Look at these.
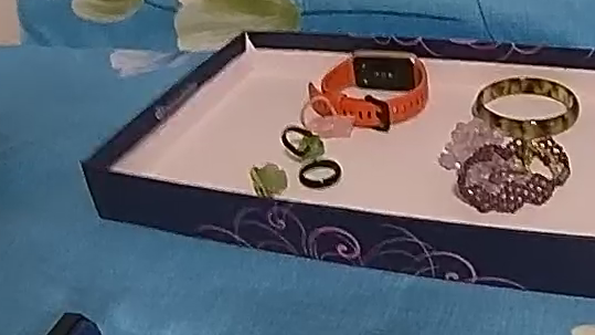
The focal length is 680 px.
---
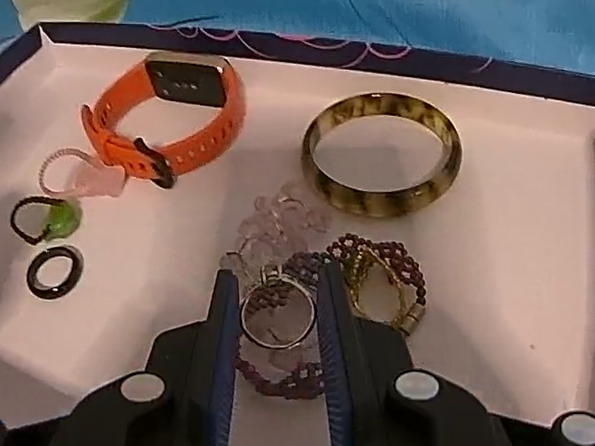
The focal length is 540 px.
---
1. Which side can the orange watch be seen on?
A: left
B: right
A: left
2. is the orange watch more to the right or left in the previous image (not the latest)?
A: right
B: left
A: right
